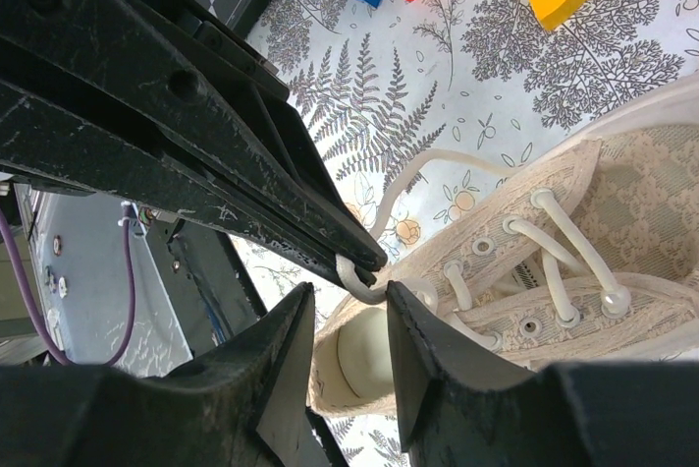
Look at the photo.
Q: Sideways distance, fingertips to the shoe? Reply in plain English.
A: Laterally, the shoe lies away from the gripper tips by 9.0 cm to the right.
